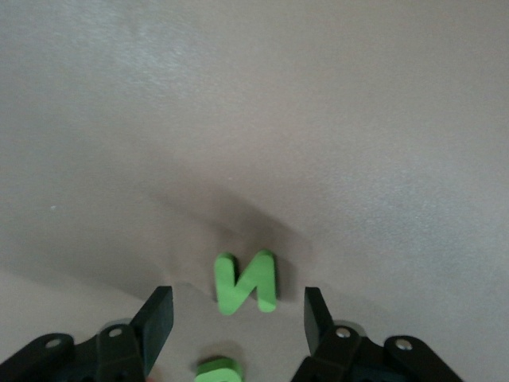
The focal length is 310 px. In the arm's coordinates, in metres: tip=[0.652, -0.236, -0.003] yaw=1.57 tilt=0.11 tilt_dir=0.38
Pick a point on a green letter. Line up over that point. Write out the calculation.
Green letter: at (258, 276)
Spot straight below the gripper: (237, 308)
Offset right in the picture ~ 0.011 m
Offset up in the picture ~ 0.022 m
Picture right, in the arm's axes = (cos(yaw), sin(yaw)) = (cos(1.57), sin(1.57)) = (0.001, 1.000)
Picture up, in the arm's axes = (-sin(yaw), cos(yaw)) = (-1.000, 0.001)
Move = offset right * picture right + offset up * picture up = 0.011 * (0.001, 1.000) + 0.022 * (-1.000, 0.001) = (-0.022, 0.011) m
Target = tip + move = (0.652, -0.236) + (-0.022, 0.011) = (0.630, -0.225) m
Length of the move = sqrt((-0.022)**2 + 0.011**2) = 0.025 m
Lined up before the move (within 0.02 m)? 0.025 >= 0.02, so no
